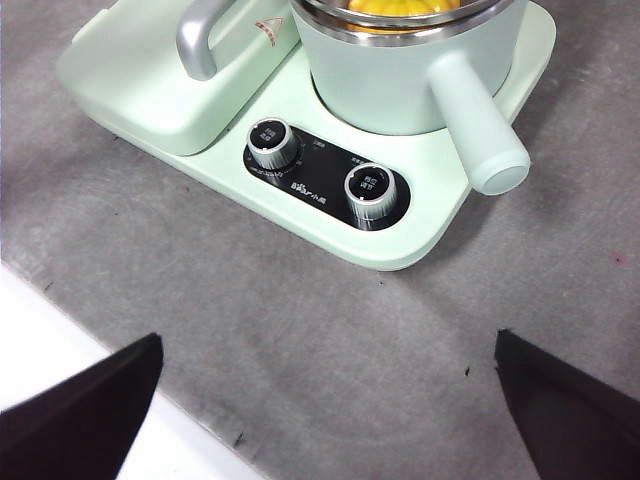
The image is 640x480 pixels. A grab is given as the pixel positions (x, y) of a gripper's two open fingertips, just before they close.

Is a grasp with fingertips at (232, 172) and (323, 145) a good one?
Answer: No

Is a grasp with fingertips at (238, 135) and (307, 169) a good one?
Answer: Yes

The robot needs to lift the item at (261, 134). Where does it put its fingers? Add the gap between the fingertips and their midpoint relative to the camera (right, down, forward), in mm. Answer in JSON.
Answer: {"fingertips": [[269, 109], [279, 193]], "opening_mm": 80, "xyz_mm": [-40, -66, 335]}

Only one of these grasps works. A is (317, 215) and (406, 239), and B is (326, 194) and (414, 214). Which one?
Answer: B

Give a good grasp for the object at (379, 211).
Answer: [[332, 203], [413, 188]]

